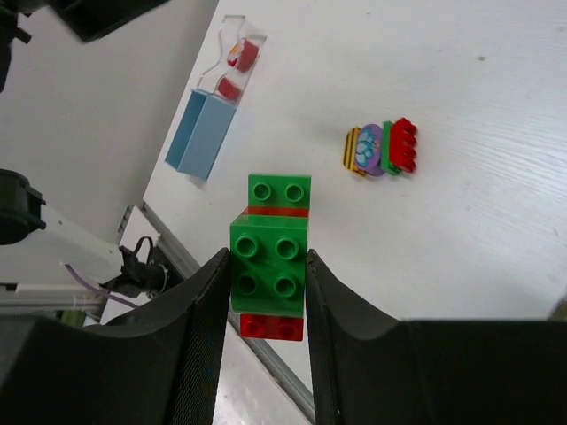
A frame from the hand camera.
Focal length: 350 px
Compare the depth of the surface at (219, 42) and the surface at (273, 258). Which is farther? Answer in a sentence.
Measured from the camera, the farther of the surface at (219, 42) and the surface at (273, 258) is the surface at (219, 42).
Estimate how far from the lens the surface at (454, 78) is. Answer in a sentence.
Measured from the camera, the surface at (454, 78) is 422 millimeters away.
Need depth of the blue box at pixel (198, 135) from the camera. Answer in a sentence.
The range from the camera to the blue box at pixel (198, 135) is 701 millimeters.
delta depth the surface at (14, 133) vs the surface at (262, 150)? Answer in a sentence.
Seen from the camera, the surface at (14, 133) lies further off than the surface at (262, 150) by about 128 millimeters.
Which is further into the scene, the surface at (45, 309) or the surface at (297, 193)? Answer in a sentence.
In terms of distance to the camera, between the surface at (45, 309) and the surface at (297, 193) the larger belongs to the surface at (45, 309).
I'm wondering how far the blue box at pixel (198, 135) is from the surface at (297, 193). Answer in a sentence.
In the real scene, the surface at (297, 193) and the blue box at pixel (198, 135) are separated by 578 millimeters, point to point.
